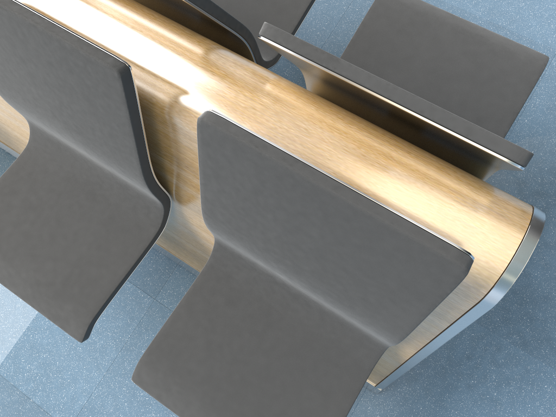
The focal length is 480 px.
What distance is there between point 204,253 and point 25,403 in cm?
82

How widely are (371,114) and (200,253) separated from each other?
0.66m

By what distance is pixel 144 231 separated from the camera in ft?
4.26

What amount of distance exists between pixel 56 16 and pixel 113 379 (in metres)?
1.13

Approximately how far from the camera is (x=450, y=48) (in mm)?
1306

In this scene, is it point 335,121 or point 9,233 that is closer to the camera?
point 335,121

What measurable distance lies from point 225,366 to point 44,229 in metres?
0.62

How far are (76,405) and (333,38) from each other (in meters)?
1.57

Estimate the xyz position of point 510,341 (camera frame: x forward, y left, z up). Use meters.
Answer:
(1.48, -0.72, -0.41)

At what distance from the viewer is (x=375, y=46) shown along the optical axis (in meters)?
1.34

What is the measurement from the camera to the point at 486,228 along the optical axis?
0.80 metres

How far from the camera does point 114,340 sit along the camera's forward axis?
5.31ft

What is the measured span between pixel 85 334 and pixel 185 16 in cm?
86

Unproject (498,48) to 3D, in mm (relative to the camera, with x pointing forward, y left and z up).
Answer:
(1288, -590, 429)

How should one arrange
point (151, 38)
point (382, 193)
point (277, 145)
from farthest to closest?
point (151, 38) > point (382, 193) > point (277, 145)

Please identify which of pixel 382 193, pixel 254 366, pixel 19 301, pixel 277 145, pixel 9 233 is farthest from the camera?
pixel 19 301

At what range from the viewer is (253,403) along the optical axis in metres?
1.14

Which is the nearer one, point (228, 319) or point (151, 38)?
point (151, 38)

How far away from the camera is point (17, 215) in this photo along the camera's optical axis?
4.37 ft

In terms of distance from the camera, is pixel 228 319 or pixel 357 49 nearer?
pixel 228 319

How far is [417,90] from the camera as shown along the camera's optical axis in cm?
131

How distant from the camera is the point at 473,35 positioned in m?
1.31

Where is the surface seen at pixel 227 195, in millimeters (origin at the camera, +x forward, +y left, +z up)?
(921, 96, 25)
